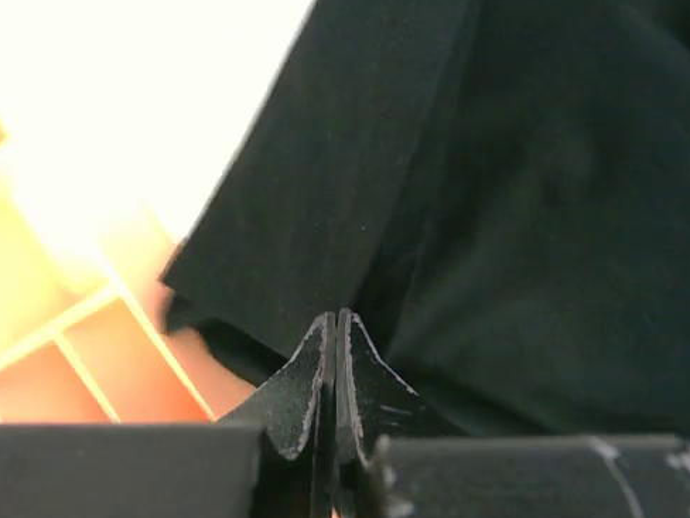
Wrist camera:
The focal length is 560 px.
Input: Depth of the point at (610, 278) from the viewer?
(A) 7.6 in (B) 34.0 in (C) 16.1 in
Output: A
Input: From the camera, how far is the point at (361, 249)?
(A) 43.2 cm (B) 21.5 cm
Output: B
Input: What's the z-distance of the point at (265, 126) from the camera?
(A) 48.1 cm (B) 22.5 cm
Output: B
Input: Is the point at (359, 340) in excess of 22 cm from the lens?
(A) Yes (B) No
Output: B
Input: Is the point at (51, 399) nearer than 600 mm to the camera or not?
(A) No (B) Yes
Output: B
